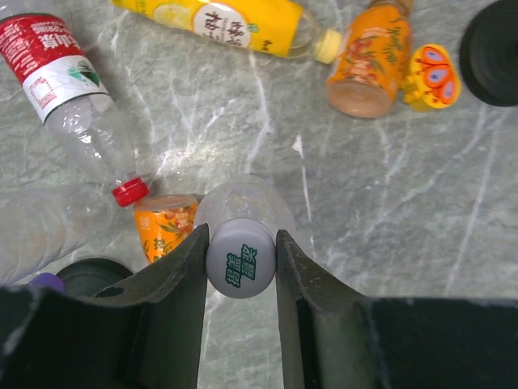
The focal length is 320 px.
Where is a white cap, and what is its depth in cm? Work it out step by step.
Location: (239, 259)
Edges: (240, 218), (240, 298)
Apparent size = 298 − 218 = 80 px
Physical size ≈ 3.3 cm
Depth = focal length × physical size / apparent size = 320 × 3.3 / 80 = 13.2 cm
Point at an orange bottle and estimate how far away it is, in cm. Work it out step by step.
Location: (366, 76)
Edges: (345, 45), (405, 65)
Apparent size = √((405 − 345)² + (65 − 45)²) = 63 px
Physical size ≈ 5.6 cm
Depth = focal length × physical size / apparent size = 320 × 5.6 / 63 = 28.4 cm
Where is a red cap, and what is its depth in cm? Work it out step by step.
Location: (132, 190)
Edges: (115, 199), (146, 184)
Apparent size = √((146 − 115)² + (199 − 184)²) = 34 px
Physical size ≈ 3.2 cm
Depth = focal length × physical size / apparent size = 320 × 3.2 / 34 = 30.1 cm
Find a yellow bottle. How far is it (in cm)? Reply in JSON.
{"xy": [278, 27], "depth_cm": 28.4}
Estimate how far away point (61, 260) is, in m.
0.352
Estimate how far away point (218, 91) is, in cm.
33.7
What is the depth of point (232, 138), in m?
0.342
